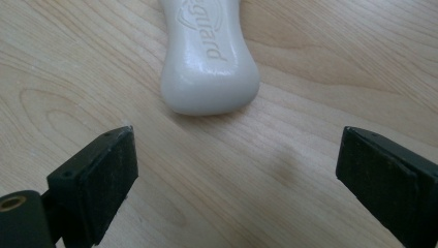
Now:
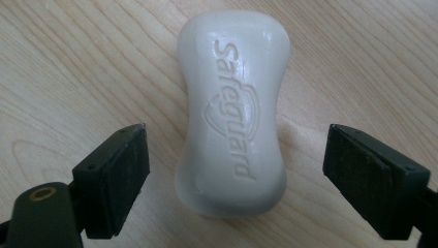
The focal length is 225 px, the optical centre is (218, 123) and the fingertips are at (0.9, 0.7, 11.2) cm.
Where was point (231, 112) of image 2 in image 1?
[198, 12]
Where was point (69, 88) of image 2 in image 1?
[69, 42]
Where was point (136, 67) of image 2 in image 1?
[124, 19]
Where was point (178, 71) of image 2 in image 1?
[159, 17]
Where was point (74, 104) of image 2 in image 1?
[74, 54]
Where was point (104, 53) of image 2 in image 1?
[97, 11]
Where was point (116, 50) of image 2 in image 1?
[106, 8]
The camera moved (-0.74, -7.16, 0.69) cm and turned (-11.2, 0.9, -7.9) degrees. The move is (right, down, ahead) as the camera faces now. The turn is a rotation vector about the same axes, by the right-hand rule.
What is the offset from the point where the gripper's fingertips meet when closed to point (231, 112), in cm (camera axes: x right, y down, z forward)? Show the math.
Match in image 1: (198, 12)
Lens distortion: small
Without the rotation = (198, 12) rotated by (11.2, -0.9, 7.9) degrees = (212, -52)
Parallax in y = -52 - 112 = -164 px
Pixels from centre = -52 - 123 = -175 px
Depth = (focal length * move down - pixels from centre * move ahead) / parallax = (225 * (-7.16) - (-175) * 0.69) / (-164) = (-1611 - (-120.75)) / (-164) = -1490.25 / (-164) = 9.1 cm
Right of the camera = (x - centre x) * depth / focal length = (231 - 218) * 9.1 / 225 = 0.5 cm
Down from the camera = (y - centre y) * depth / focal length = (112 - 123) * 9.1 / 225 = -0.4 cm
From the fingertips = (right, down, depth) - fingertips = (0.5, -0.4, 9.1) - (0.9, 0.7, 11.2) = (-0.4, -1.1, -2.1) cm
Between the fingers? maybe
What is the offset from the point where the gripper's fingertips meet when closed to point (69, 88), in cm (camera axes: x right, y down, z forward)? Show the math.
Match in image 1: (69, 42)
Lens distortion: small
Without the rotation = (69, 42) rotated by (11.2, -0.9, 7.9) degrees = (65, -37)
Parallax in y = -37 - 88 = -125 px
Pixels from centre = -37 - 123 = -160 px
Depth = (focal length * move down - pixels from centre * move ahead) / parallax = (225 * (-7.16) - (-160) * 0.69) / (-125) = (-1611 - (-110.4)) / (-125) = -1500.6 / (-125) = 12.0 cm
Right of the camera = (x - centre x) * depth / focal length = (69 - 218) * 12.0 / 225 = -7.9 cm
Down from the camera = (y - centre y) * depth / focal length = (88 - 123) * 12.0 / 225 = -1.9 cm
From the fingertips = (right, down, depth) - fingertips = (-7.9, -1.9, 12.0) - (0.9, 0.7, 11.2) = (-8.8, -2.6, 0.8) cm
Between the fingers? no
